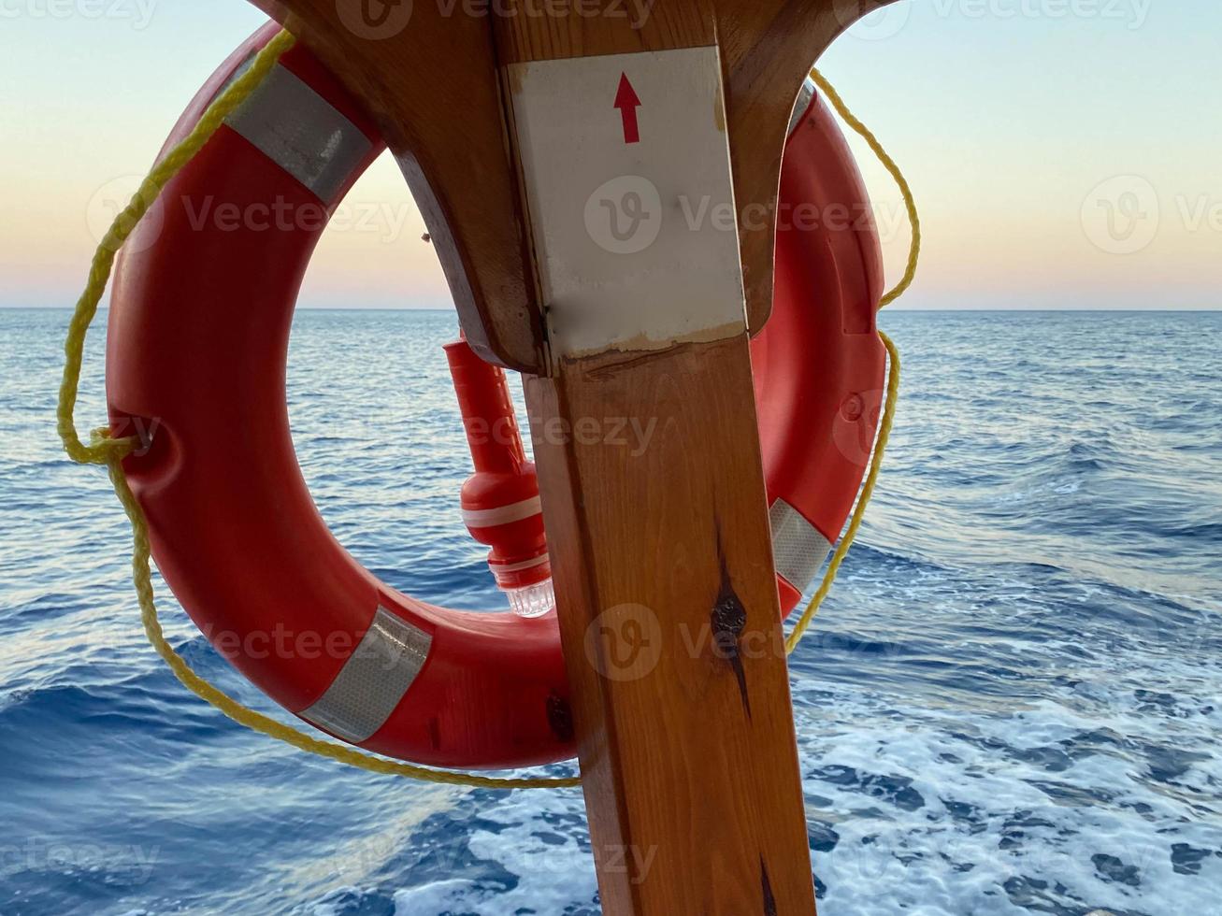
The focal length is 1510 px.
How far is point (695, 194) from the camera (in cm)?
113.6
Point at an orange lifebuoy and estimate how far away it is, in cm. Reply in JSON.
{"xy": [259, 484], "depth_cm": 138.7}
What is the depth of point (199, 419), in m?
1.35
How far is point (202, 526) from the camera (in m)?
1.36
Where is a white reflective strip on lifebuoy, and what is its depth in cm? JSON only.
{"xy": [301, 134], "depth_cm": 136.8}
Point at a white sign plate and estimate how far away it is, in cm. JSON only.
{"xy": [631, 199], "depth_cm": 112.0}
